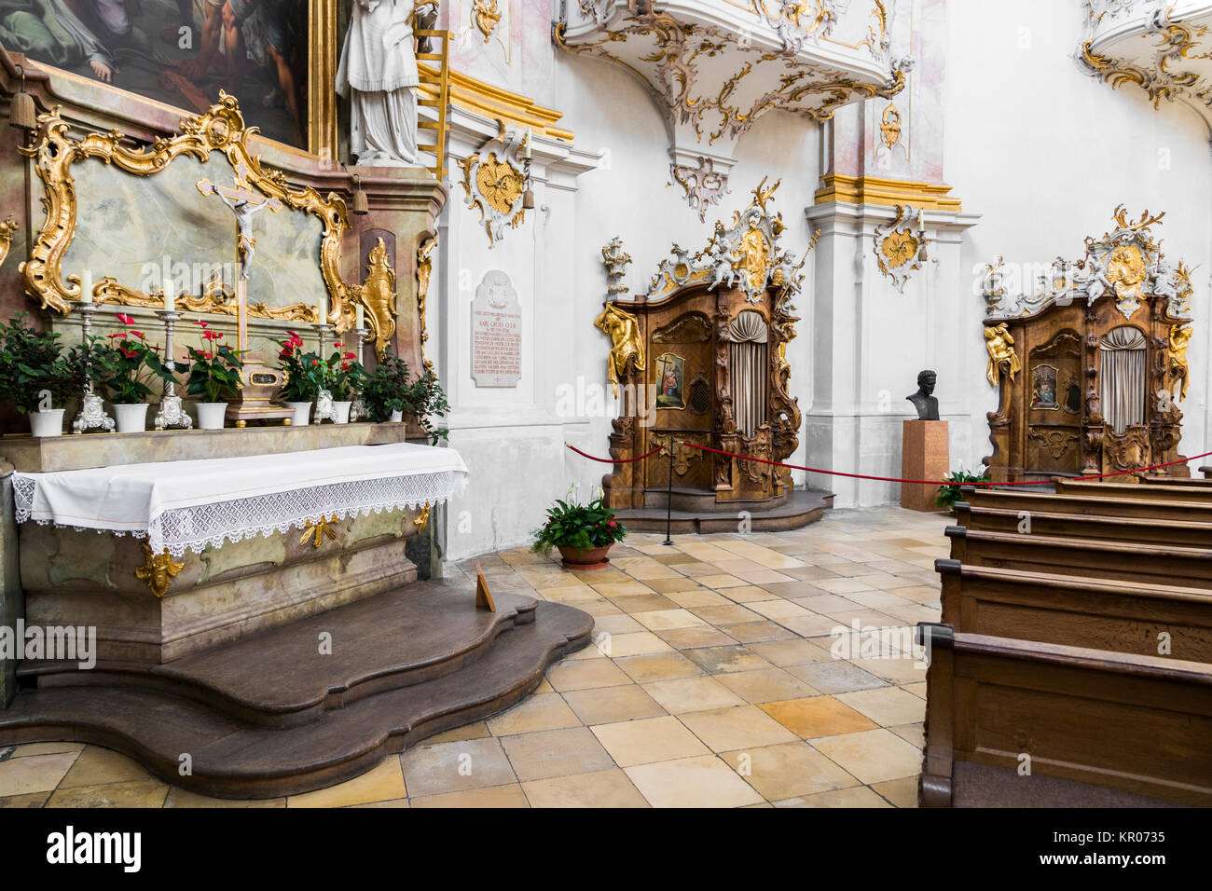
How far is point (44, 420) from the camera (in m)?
4.232
